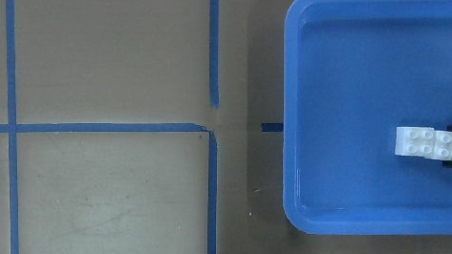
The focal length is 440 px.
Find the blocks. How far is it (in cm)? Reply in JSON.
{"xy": [427, 141], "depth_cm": 48.8}
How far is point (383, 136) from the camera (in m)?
0.511
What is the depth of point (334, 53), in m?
0.508
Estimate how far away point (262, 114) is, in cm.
51.9
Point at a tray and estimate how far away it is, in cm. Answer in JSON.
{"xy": [371, 221], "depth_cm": 49.2}
